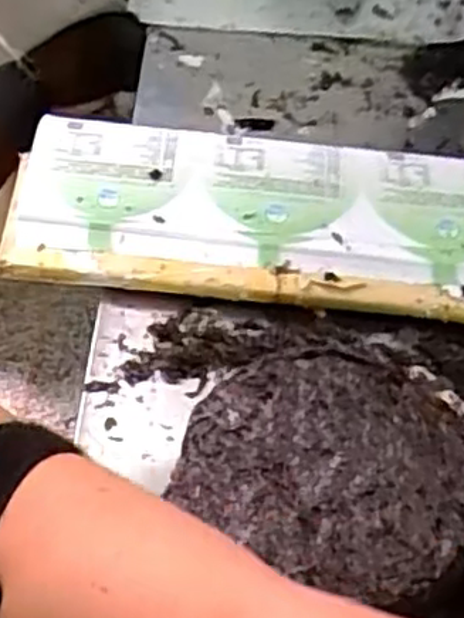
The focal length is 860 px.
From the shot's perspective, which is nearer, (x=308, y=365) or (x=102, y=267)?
(x=308, y=365)

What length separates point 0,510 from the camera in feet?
0.71

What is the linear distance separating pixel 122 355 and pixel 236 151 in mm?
242

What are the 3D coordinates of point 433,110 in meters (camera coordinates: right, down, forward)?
(0.221, -0.217, 1.030)

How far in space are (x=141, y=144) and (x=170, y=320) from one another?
0.648 ft

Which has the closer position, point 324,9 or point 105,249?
point 105,249

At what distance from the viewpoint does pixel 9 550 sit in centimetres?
21.2

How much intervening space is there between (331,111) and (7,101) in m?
0.66

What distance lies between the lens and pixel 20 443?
23.0cm

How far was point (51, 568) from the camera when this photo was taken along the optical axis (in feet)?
0.68

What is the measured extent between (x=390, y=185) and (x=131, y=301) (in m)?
0.28

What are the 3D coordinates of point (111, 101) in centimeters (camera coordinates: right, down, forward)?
(-20.3, -34.0, 147.7)

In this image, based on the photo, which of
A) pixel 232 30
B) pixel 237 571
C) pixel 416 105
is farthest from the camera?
pixel 232 30

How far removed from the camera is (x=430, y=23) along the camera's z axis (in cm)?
112.7

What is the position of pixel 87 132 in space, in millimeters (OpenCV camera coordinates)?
(-151, -180, 910)

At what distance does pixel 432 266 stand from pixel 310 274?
4.37 inches

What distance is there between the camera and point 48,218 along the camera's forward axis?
2.783 feet

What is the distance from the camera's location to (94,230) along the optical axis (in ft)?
2.74

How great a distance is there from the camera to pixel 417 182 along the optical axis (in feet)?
2.89

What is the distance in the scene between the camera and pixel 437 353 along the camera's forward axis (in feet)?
2.62

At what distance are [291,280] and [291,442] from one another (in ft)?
0.81

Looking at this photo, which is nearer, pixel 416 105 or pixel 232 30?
pixel 416 105

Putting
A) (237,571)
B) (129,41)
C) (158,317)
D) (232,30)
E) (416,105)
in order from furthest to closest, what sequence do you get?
(129,41)
(232,30)
(416,105)
(158,317)
(237,571)
